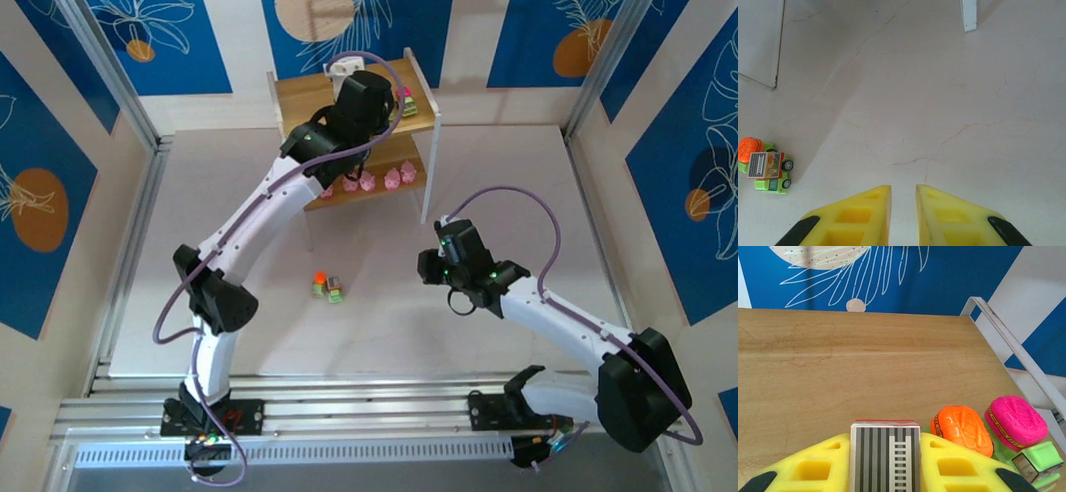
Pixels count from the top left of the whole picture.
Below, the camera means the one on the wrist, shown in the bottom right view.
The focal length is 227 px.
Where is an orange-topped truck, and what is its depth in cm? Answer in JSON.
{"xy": [961, 423], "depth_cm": 11.0}
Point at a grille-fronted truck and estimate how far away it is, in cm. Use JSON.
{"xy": [884, 471], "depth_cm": 8.2}
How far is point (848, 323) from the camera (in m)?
0.196
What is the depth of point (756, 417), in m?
0.127
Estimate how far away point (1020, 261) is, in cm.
34.4
